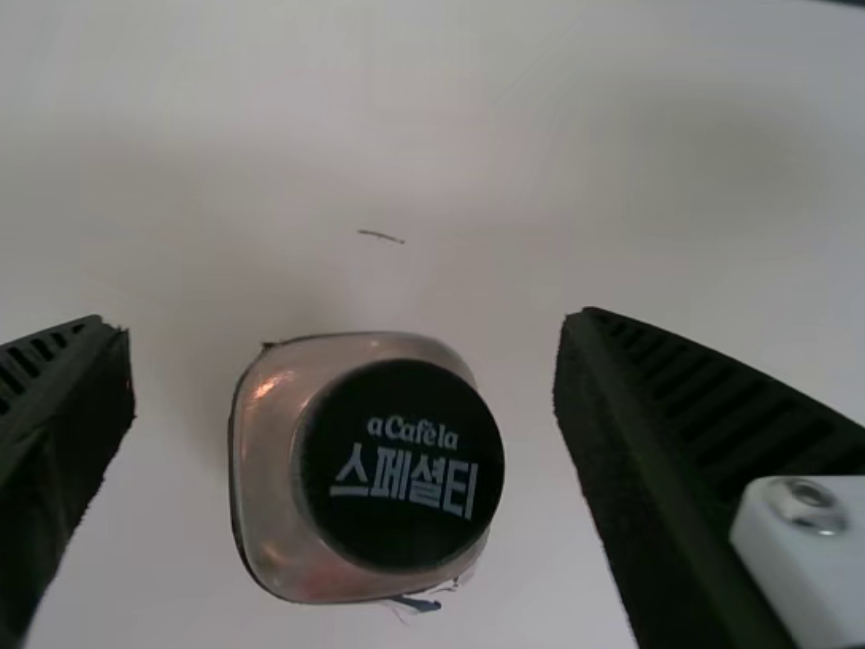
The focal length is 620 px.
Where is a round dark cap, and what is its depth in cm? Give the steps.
Position in the image: (402, 443)
Opposite edges: (402, 360), (402, 570)
Apparent span = 570 - 360 = 210 px
True span ≈ 3.7 cm
Depth = focal length * true span / apparent span = 620 * 3.7 / 210 = 10.9 cm
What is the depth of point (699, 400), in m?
0.088
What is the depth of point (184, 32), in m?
0.308
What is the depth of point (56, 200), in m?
0.274
